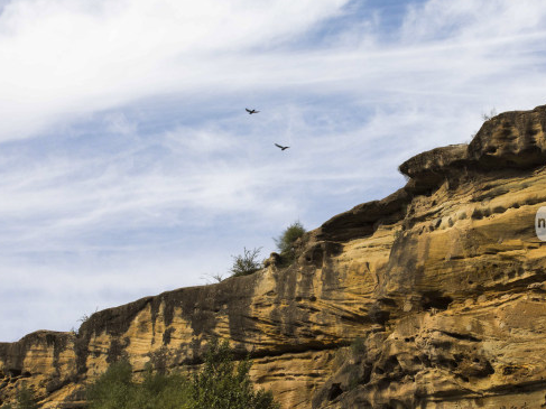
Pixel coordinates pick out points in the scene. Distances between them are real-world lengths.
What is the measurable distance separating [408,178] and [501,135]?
12.5 ft

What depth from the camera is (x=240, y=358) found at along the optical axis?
3494 centimetres

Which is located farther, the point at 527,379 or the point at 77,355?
the point at 77,355

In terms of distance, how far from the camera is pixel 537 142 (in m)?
26.6

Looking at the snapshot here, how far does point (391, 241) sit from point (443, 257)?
380 centimetres

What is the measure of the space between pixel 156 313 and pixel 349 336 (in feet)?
26.1

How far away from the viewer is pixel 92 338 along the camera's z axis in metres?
39.7

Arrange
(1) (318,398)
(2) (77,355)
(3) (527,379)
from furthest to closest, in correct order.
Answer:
(2) (77,355), (1) (318,398), (3) (527,379)

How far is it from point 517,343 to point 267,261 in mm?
11112

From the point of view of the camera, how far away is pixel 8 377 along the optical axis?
141ft

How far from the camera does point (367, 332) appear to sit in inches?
1238

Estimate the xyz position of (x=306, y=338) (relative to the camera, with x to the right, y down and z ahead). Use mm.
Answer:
(962, 3851, 33156)

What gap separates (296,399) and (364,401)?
5.24 m

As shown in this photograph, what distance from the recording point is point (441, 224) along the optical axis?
28.1 meters

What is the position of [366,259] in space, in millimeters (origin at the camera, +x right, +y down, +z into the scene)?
(2537, 1499, 31561)

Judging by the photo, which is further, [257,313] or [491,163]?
[257,313]

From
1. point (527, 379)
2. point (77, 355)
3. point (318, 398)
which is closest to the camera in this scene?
point (527, 379)

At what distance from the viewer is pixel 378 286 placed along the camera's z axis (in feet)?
98.0

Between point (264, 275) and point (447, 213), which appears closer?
point (447, 213)

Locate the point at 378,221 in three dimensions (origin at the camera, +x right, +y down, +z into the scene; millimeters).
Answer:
(2932, 468, 32198)

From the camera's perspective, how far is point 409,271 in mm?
28229

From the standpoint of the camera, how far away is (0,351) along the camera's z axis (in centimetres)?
4320

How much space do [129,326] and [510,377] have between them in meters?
16.2
